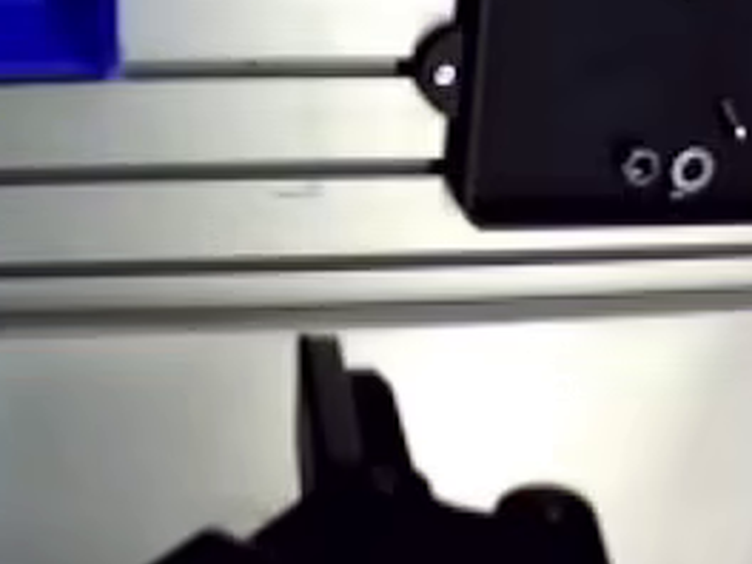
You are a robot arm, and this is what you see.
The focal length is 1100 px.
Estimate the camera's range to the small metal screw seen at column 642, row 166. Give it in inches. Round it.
roughly 20 in

